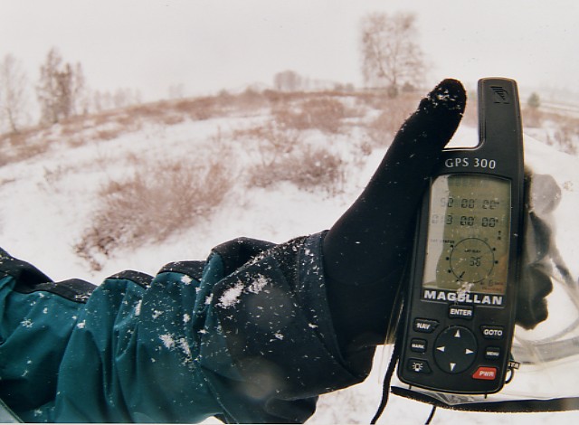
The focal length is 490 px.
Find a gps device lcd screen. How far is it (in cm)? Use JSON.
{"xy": [468, 234], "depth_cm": 24.8}
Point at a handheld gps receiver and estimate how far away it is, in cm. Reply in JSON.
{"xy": [469, 257], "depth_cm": 24.7}
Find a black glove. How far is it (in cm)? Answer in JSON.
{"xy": [385, 226], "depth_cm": 25.3}
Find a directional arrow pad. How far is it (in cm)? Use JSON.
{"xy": [455, 349], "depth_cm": 24.4}
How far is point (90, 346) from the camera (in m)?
0.29
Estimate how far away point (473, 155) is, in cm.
24.1
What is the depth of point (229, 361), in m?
0.26
